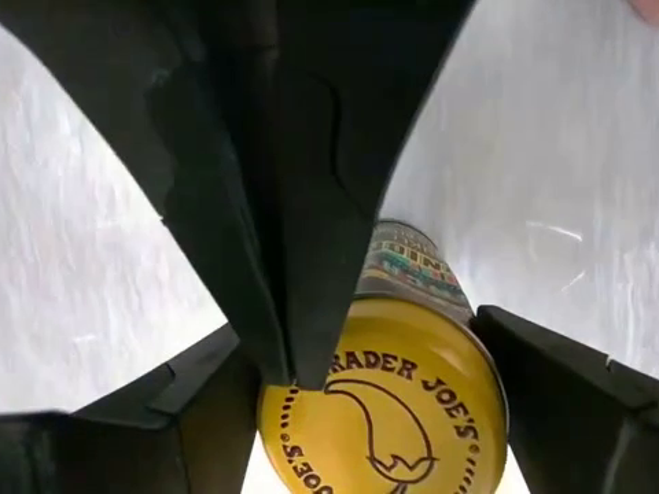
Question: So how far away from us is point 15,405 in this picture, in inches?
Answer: 9.2 in

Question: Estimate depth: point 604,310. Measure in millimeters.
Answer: 183 mm

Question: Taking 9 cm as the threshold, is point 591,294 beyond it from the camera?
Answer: yes

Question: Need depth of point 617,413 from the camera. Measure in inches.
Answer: 2.3 in

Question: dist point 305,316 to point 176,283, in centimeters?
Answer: 15.7 cm

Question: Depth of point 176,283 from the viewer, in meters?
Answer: 0.208 m

